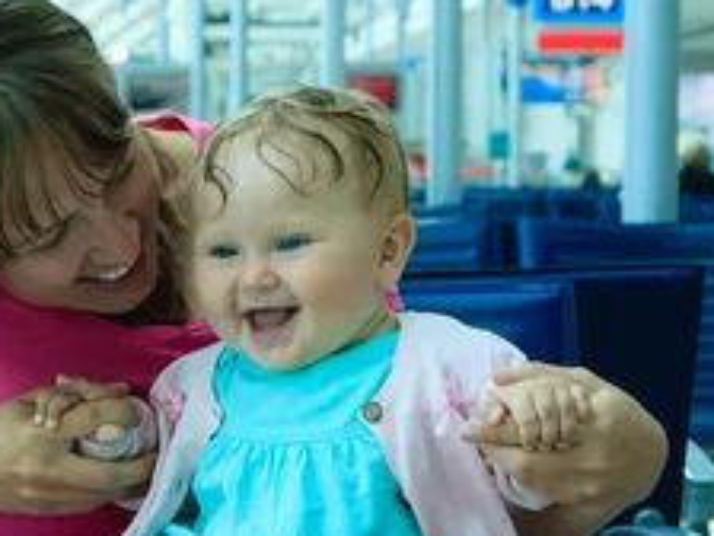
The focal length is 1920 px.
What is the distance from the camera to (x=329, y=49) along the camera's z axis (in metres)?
10.8

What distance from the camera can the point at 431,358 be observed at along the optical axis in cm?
180

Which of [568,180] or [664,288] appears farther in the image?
[568,180]

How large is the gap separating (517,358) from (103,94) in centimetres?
46

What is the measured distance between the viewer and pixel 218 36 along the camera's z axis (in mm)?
33372

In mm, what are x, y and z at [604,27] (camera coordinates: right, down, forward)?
(2276, -2220, 17761)

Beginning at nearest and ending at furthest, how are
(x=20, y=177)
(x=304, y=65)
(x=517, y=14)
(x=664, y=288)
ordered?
(x=20, y=177) → (x=664, y=288) → (x=517, y=14) → (x=304, y=65)

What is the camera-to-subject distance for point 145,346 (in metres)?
1.98

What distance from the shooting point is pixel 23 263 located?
178 centimetres

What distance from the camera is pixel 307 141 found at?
1.78 meters

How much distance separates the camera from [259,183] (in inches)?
69.3

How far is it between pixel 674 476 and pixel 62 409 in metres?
1.26

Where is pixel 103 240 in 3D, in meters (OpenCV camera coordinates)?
(-0.24, -0.03, 1.80)

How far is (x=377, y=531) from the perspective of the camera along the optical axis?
173 cm

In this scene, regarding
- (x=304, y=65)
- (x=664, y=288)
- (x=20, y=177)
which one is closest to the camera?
(x=20, y=177)

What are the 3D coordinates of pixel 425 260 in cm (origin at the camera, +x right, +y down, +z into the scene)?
(15, -2, 433)

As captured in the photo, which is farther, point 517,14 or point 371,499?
point 517,14

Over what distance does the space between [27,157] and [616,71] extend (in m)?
34.9

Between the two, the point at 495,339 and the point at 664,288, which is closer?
the point at 495,339

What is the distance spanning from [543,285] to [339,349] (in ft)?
1.28

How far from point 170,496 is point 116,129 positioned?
0.35 m

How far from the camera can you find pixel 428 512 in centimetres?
175

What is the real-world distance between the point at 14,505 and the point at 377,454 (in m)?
0.35
